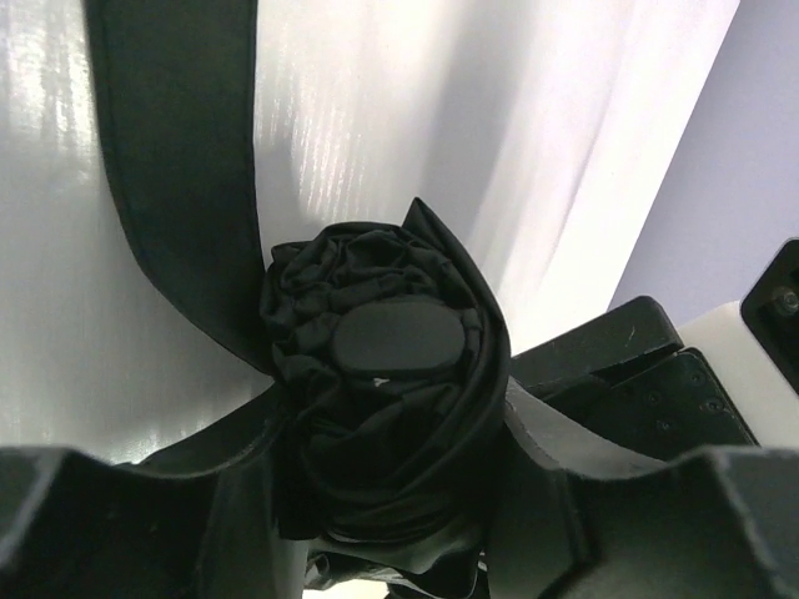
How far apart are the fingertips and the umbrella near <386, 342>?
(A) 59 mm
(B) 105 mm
A
